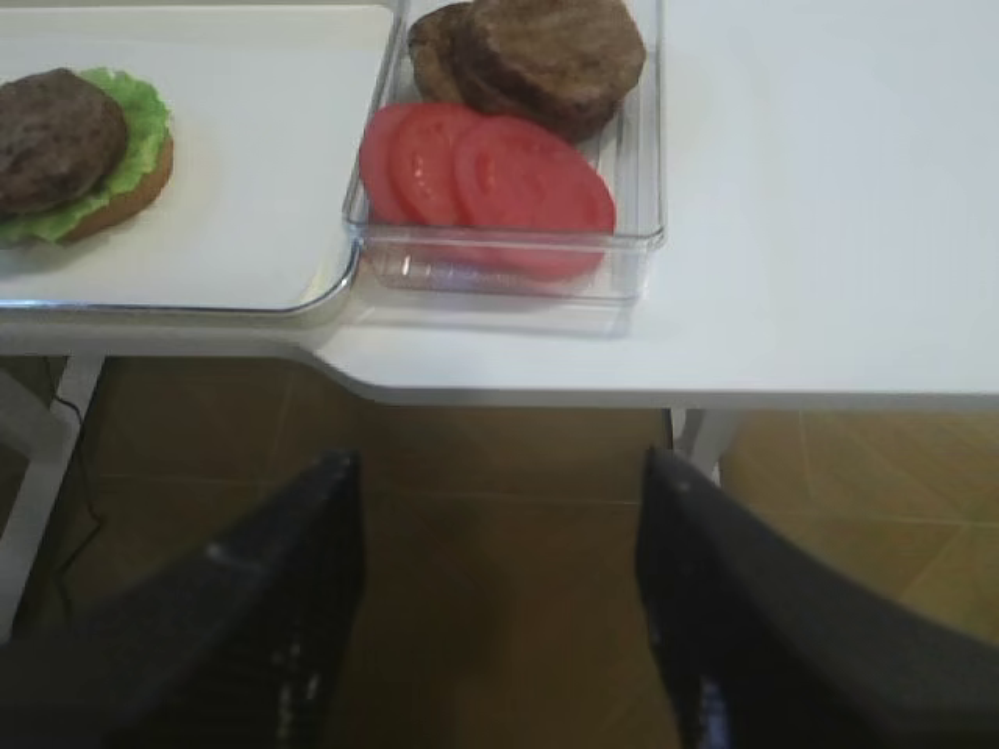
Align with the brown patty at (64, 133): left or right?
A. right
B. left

B.

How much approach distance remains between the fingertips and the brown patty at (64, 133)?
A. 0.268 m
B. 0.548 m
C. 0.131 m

A.

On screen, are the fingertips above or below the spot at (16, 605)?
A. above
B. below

A.

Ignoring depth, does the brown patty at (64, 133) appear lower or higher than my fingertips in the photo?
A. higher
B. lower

A.

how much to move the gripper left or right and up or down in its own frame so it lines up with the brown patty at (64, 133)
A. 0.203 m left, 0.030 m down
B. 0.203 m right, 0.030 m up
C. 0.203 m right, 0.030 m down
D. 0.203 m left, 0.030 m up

D.

